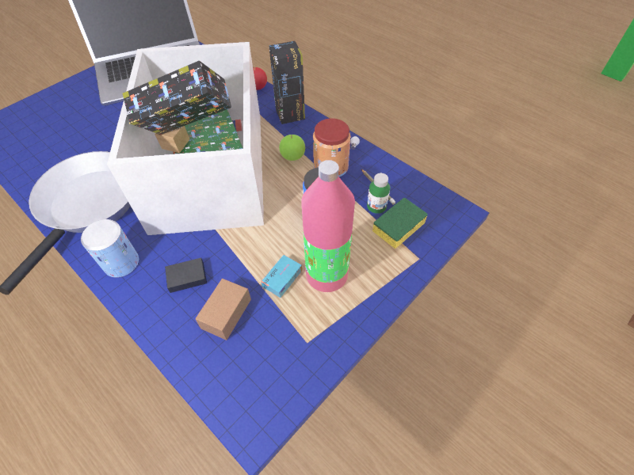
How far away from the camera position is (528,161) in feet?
6.730

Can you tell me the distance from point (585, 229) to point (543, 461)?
99.3 centimetres

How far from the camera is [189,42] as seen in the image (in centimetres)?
138.9

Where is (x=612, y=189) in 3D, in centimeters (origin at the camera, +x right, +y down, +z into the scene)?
(135.4, -21.9, 193.9)

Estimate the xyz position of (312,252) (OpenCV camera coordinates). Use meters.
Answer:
(-0.008, 0.026, 0.757)

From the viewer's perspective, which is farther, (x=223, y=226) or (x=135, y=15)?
(x=135, y=15)

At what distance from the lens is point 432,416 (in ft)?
4.530

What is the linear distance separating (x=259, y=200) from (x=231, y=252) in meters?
0.132

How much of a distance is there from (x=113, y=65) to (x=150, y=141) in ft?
1.704

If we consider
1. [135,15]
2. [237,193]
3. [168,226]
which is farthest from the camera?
[135,15]

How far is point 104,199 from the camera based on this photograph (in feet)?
3.307

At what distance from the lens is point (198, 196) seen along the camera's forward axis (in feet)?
2.833

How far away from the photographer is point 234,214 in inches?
36.21

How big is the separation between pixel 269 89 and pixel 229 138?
33.1 cm

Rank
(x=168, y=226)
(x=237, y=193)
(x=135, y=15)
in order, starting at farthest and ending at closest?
(x=135, y=15)
(x=168, y=226)
(x=237, y=193)

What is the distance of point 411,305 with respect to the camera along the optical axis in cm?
161.0

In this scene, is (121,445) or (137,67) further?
(121,445)

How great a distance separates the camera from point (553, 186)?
1955 millimetres

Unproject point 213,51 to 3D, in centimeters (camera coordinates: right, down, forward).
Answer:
(-24.3, -43.9, 99.8)

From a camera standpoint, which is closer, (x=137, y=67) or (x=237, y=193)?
(x=237, y=193)

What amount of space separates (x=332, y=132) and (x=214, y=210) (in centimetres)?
31.6

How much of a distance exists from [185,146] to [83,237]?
30.5 centimetres

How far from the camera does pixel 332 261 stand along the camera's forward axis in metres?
0.767
